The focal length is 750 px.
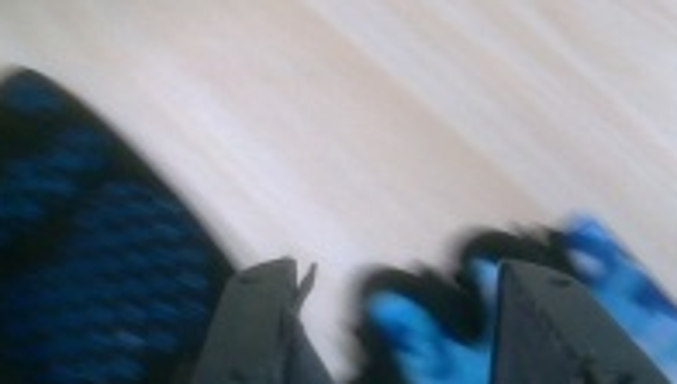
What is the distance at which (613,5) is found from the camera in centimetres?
23.8

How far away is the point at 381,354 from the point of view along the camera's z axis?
169 millimetres

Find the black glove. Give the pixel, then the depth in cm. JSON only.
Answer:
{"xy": [12, 309], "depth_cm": 16.3}

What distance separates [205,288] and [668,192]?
0.401ft

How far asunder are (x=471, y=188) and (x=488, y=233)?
0.014m

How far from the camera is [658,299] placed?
0.176 metres

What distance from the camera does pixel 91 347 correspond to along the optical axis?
160 millimetres

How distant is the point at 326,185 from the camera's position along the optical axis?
7.74 inches

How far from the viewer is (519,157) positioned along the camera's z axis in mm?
203

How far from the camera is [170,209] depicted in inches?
7.07

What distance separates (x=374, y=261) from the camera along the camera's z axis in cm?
18.4

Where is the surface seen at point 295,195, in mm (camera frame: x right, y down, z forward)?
(-11, 1, 194)

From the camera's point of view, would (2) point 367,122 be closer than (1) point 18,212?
No

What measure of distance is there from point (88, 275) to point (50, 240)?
0.52 inches

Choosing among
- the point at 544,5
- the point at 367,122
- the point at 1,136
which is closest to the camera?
the point at 1,136

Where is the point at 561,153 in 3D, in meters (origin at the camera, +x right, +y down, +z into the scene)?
(0.060, -0.010, 0.204)

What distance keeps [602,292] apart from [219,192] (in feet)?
0.320

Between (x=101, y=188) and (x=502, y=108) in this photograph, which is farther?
(x=502, y=108)
